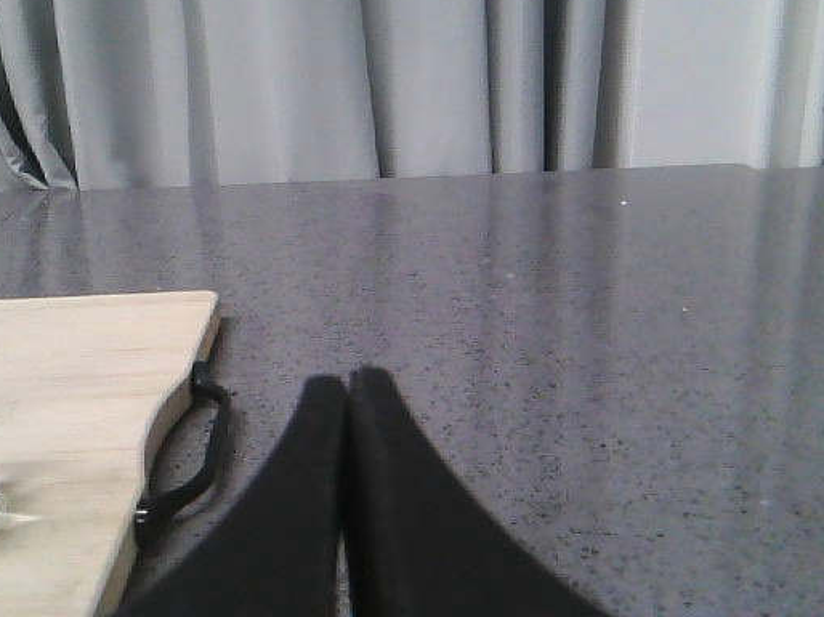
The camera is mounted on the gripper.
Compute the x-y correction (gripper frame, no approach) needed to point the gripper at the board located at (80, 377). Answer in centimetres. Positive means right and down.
[-12.1, 12.2]

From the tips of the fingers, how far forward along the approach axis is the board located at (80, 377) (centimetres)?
20.9

